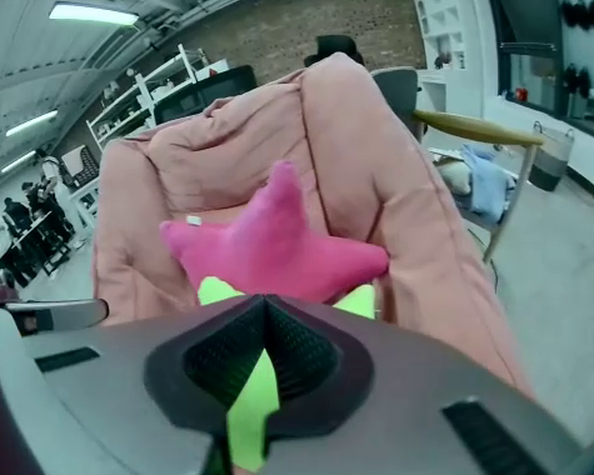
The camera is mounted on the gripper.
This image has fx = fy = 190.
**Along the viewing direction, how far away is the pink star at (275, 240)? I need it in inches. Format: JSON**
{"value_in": 9.0}

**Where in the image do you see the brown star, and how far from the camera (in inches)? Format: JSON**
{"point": null, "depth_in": null}

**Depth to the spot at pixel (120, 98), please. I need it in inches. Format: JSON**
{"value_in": 71.1}

